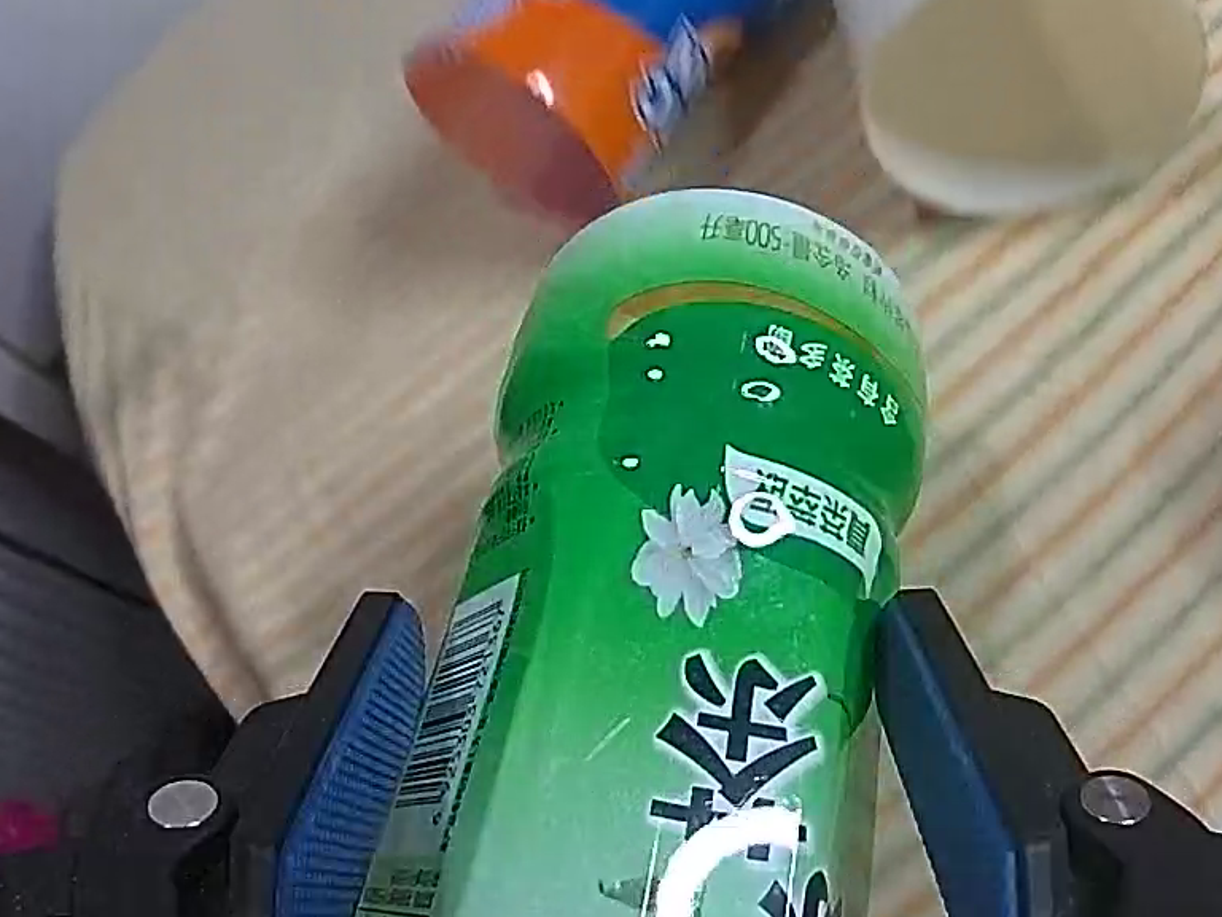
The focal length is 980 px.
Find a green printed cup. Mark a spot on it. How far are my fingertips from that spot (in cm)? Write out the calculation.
Where the fingertips would meet: at (659, 629), depth: about 12.9 cm
Green printed cup: at (686, 575), depth: about 10.6 cm
Ahead = object depth - fingertip depth = 10.6 - 12.9 = -2.3 cm
Right of the fingertips: about 0.3 cm
Down from the fingertips: about -1.3 cm
Total distance = sqrt(ahead^2 + right^2 + down^2) = sqrt((-2.3)^2 + 0.3^2 + (-1.3)^2) = 2.7 cm
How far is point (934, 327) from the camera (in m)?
0.20
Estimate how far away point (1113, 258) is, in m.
0.19
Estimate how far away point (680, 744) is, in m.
0.09
